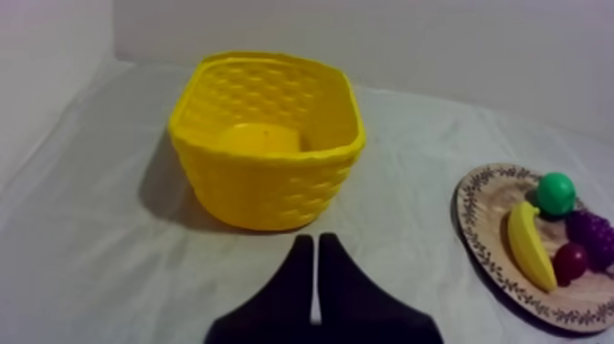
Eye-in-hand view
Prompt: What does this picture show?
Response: It shows a robot gripper's view of a yellow basket and a plate of colourful play fruit on a pale surface.

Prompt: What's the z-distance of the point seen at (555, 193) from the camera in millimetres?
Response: 434

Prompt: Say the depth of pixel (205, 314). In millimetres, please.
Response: 286

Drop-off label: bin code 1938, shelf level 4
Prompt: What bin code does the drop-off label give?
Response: The bin code is 1938.

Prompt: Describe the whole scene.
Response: A yellow basket with a woven texture sits on a pale, cloth-like surface in front of a light wall. To the right is a round plate with a dark patterned rim, holding a toy-like banana, a green item, a dark red item and a purple bunch. The dark jaws of a gripper reach in from the bottom edge.

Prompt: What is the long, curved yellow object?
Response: A banana, likely a toy

